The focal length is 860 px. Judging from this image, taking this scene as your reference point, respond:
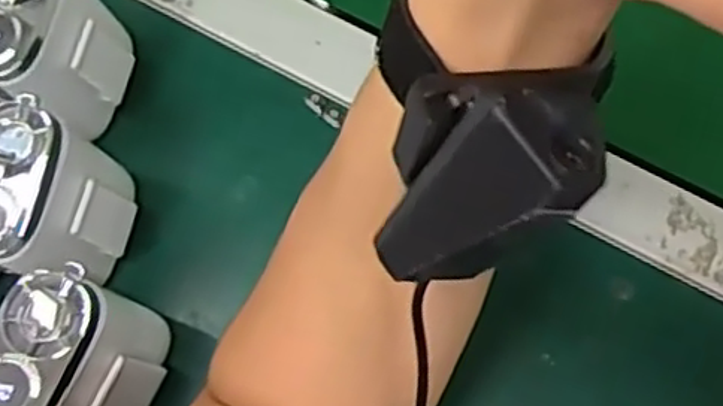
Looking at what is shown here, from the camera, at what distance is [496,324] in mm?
404

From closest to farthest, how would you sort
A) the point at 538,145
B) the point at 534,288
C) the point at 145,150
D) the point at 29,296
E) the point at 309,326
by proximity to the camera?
the point at 538,145 < the point at 309,326 < the point at 29,296 < the point at 534,288 < the point at 145,150

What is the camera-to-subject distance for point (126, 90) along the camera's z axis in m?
0.468

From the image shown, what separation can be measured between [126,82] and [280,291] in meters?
0.203

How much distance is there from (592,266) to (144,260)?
0.219 meters

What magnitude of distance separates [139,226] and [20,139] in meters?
0.075

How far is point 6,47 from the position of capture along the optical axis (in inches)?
15.86

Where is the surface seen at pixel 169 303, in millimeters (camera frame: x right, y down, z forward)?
(-92, 50, 444)

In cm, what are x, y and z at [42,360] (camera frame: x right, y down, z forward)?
(-12.1, 6.2, 35.5)

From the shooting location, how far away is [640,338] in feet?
1.308

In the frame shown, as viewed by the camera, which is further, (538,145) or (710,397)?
(710,397)

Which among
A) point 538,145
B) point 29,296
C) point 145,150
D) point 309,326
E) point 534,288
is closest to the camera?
point 538,145

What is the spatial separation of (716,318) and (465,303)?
6.53 inches

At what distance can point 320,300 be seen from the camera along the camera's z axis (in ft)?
0.962

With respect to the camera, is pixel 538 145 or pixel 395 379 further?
pixel 395 379

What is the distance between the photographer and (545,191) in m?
0.189

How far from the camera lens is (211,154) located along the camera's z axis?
454mm

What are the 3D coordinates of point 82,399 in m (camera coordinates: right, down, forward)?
(-0.109, 0.079, 0.364)

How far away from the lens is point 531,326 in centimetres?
40.4

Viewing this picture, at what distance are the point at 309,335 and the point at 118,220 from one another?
0.164m

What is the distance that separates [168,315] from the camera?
0.444 m

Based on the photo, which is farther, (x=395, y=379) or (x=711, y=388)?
(x=711, y=388)

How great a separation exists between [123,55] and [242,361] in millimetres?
200
